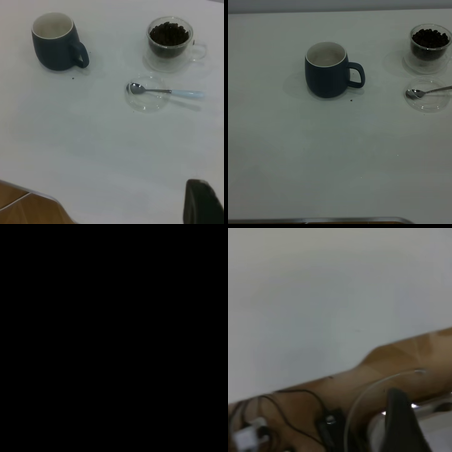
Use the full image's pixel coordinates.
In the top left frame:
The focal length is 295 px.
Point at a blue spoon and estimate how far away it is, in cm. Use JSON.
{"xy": [165, 90], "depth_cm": 57.5}
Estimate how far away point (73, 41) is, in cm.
55.2
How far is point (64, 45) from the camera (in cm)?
55.1
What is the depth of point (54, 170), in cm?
49.7
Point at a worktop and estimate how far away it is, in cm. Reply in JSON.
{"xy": [77, 146], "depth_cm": 52.0}
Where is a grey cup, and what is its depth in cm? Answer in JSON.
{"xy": [55, 41], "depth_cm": 54.3}
